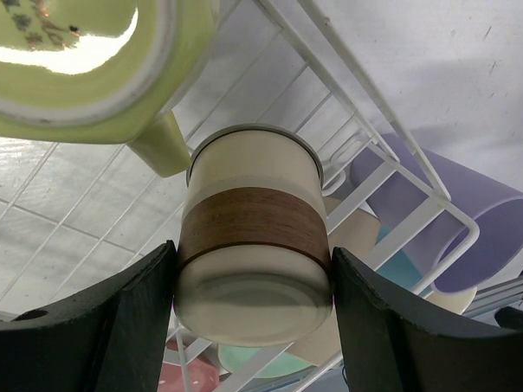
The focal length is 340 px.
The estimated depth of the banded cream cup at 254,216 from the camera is 12.1 centimetres.
